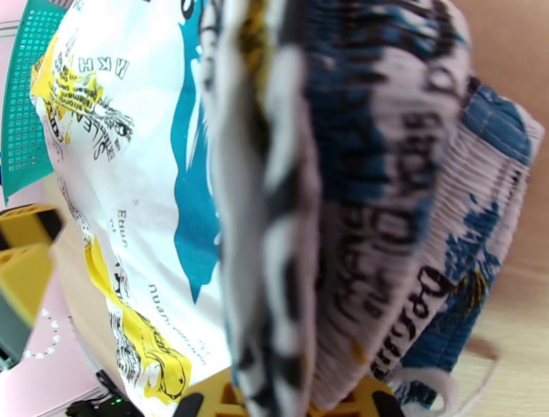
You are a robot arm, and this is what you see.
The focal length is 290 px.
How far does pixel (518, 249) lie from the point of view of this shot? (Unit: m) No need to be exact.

0.07

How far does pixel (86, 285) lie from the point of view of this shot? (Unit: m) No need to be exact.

0.32

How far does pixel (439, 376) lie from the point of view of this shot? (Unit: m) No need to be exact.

0.09

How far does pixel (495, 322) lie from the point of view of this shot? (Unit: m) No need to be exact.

0.08

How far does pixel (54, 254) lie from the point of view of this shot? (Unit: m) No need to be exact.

0.46

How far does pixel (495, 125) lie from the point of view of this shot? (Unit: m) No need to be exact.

0.07

